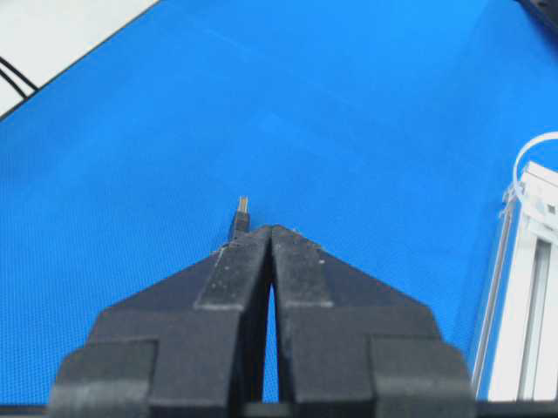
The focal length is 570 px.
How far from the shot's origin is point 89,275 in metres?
0.250

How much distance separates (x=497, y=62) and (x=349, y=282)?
1.183 ft

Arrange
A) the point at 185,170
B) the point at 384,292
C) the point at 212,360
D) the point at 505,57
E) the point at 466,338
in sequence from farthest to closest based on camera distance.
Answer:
the point at 505,57 > the point at 185,170 > the point at 466,338 > the point at 384,292 > the point at 212,360

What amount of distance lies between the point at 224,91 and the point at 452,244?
0.160 metres

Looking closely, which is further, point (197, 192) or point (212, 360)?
point (197, 192)

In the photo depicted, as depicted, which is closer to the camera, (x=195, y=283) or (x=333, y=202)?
(x=195, y=283)

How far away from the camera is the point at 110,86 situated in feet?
1.071

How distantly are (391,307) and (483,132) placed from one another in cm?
29.6

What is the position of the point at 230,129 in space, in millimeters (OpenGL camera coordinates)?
(-25, 50, -323)

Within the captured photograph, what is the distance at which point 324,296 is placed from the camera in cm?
10.0

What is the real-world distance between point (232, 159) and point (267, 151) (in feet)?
0.071

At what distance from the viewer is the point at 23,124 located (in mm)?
297

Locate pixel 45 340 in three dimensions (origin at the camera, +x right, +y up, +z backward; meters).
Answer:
(-0.093, -0.050, -0.228)

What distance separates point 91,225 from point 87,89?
9.6 centimetres

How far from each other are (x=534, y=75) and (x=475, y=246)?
0.586ft

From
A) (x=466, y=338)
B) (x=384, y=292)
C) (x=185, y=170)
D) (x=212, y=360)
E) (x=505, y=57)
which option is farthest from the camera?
(x=505, y=57)

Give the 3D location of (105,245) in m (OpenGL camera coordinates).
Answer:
(-0.078, -0.013, -0.261)

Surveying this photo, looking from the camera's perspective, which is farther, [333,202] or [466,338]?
[333,202]

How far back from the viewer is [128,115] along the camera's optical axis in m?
0.315

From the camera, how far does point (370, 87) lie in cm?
36.8

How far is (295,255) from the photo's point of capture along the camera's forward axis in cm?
12.6

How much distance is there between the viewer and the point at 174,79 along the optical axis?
0.341 m

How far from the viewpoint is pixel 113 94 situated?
0.323 metres
